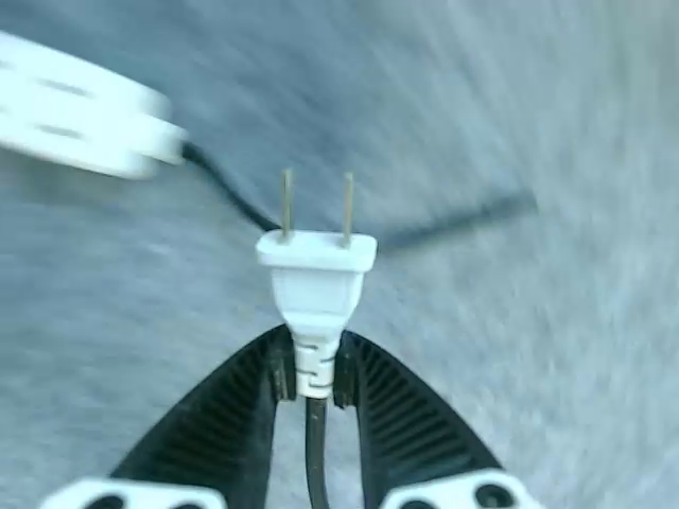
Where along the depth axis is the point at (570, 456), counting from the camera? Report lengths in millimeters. It's roughly 186 mm from the lens.
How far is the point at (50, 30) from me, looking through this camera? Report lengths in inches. Somewhere near 5.4 in.
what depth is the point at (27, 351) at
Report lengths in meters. The point at (27, 351) sits about 0.157 m away.
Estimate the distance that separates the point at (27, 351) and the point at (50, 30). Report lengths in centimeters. Close to 10.1 cm.
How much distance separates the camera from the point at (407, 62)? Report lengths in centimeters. Somewhere near 15.0 cm.
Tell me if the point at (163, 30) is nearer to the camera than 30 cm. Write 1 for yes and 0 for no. 1
